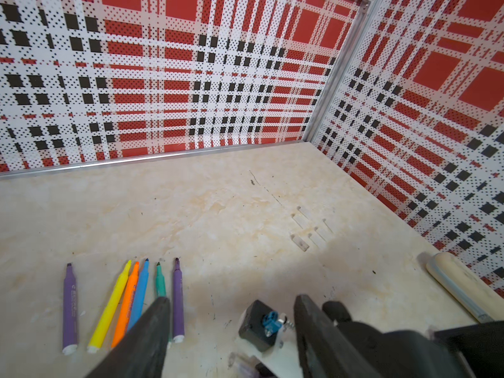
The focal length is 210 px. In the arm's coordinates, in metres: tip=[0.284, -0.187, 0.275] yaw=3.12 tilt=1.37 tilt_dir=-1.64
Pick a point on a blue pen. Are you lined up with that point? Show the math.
Blue pen: at (142, 281)
Going straight down, the gripper lands: below the picture
Offset right in the picture ≈ -0.095 m
Offset up in the picture ≈ 0.134 m
Picture right, in the arm's axes = (cos(yaw), sin(yaw)) = (cos(3.12), sin(3.12)) = (-1.000, 0.022)
Picture up, in the arm's axes = (-sin(yaw), cos(yaw)) = (-0.022, -1.000)
Move = offset right × picture right + offset up × picture up = -0.095 × (-1.000, 0.022) + 0.134 × (-0.022, -1.000) = (0.092, -0.136) m
Target = tip + move = (0.284, -0.187) + (0.092, -0.136) = (0.376, -0.323) m
Length of the move = √(0.092² + (-0.136)²) = 0.164 m
Lined up (within 0.02 m)? 0.164 ≥ 0.02, so no
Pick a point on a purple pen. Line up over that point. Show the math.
Purple pen: at (69, 335)
Going straight down, the gripper lands: below the picture
Offset right in the picture ≈ -0.163 m
Offset up in the picture ≈ 0.059 m
Picture right, in the arm's axes = (cos(yaw), sin(yaw)) = (cos(3.12), sin(3.12)) = (-1.000, 0.022)
Picture up, in the arm's axes = (-sin(yaw), cos(yaw)) = (-0.022, -1.000)
Move = offset right × picture right + offset up × picture up = -0.163 × (-1.000, 0.022) + 0.059 × (-0.022, -1.000) = (0.162, -0.063) m
Target = tip + move = (0.284, -0.187) + (0.162, -0.063) = (0.446, -0.250) m
Length of the move = √(0.162² + (-0.063)²) = 0.174 m
Lined up before moving (within 0.02 m)? 0.174 ≥ 0.02, so no
